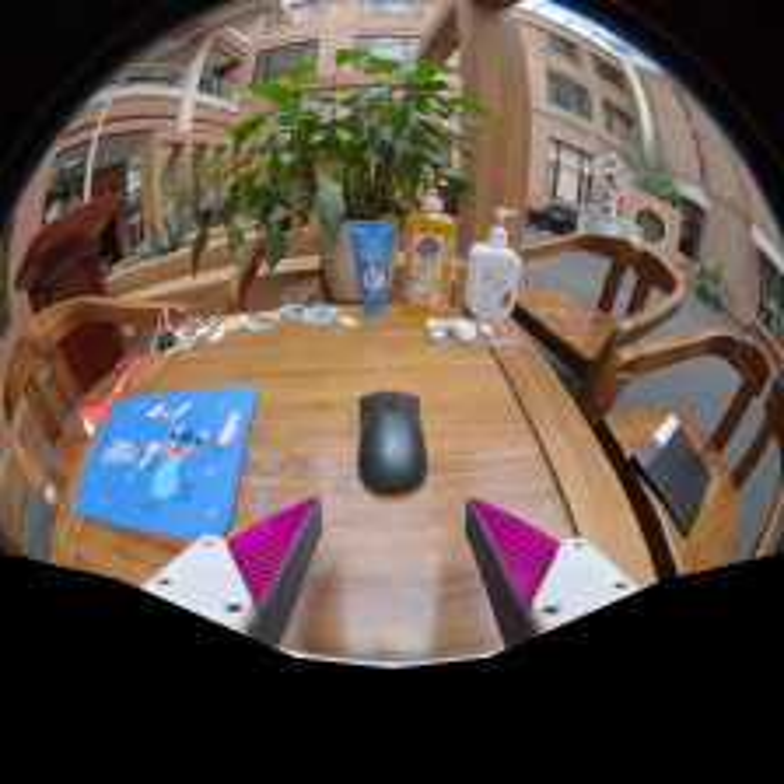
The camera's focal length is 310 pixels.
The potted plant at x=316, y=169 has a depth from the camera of 66 centimetres.
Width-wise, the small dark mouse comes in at 5 centimetres.
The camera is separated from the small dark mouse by 25 centimetres.
